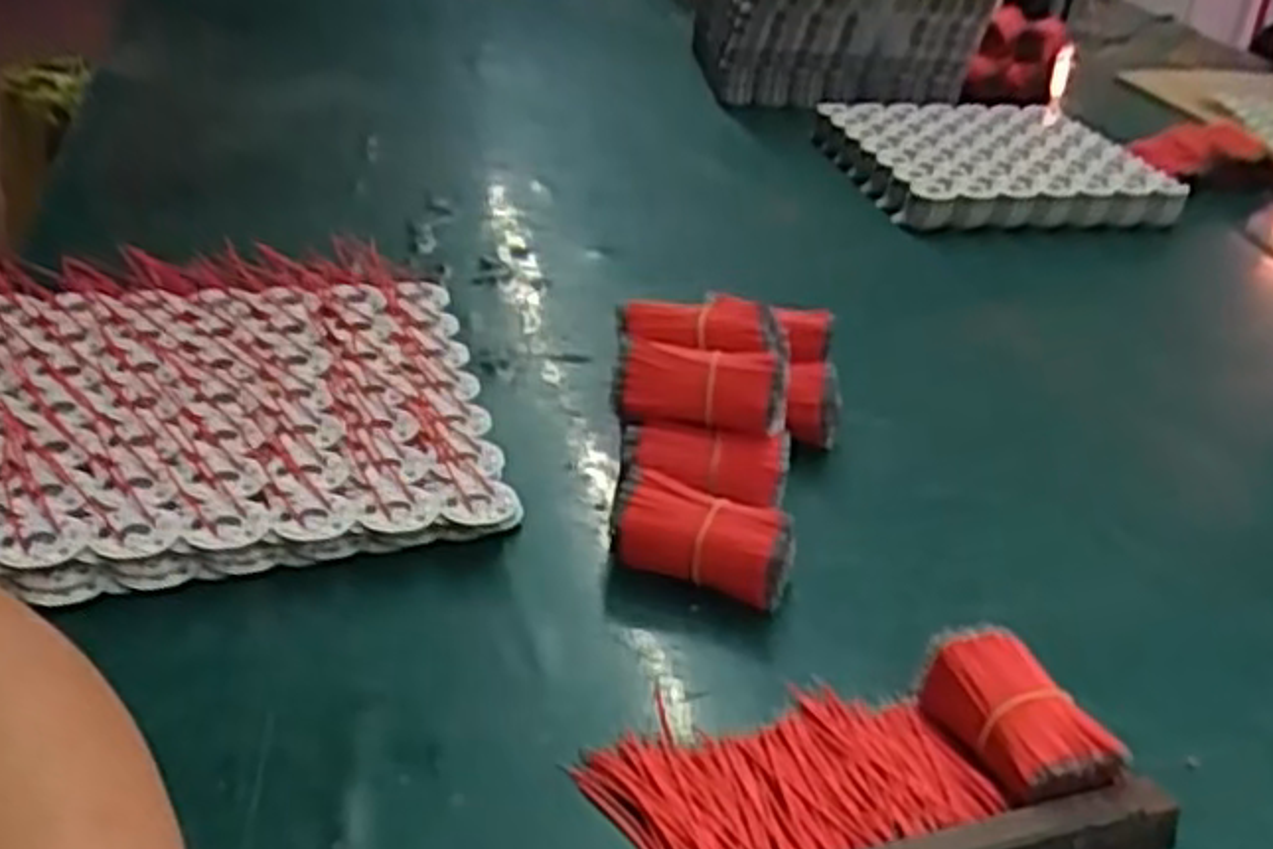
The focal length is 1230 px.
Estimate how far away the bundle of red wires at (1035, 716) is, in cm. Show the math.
Endpoints: (939, 638), (1091, 790)
Real size ≈ 7.0 cm
Apparent size = sqrt((1091 - 939)^2 + (790 - 638)^2) = 215 px
Distance from the camera = focal length * real size / apparent size = 1230 * 7.0 / 215 = 40.0 cm
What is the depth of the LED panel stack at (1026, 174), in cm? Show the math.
Endpoints: (847, 176), (1180, 181)
Real size ≈ 25.0 cm
Apparent size = sqrt((1180 - 847)^2 + (181 - 176)^2) = 333 px
Distance from the camera = focal length * real size / apparent size = 1230 * 25.0 / 333 = 92.3 cm
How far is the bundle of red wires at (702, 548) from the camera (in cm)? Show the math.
Endpoints: (611, 511), (792, 567)
Real size ≈ 7.3 cm
Apparent size = sqrt((792 - 611)^2 + (567 - 511)^2) = 189 px
Distance from the camera = focal length * real size / apparent size = 1230 * 7.3 / 189 = 47.5 cm
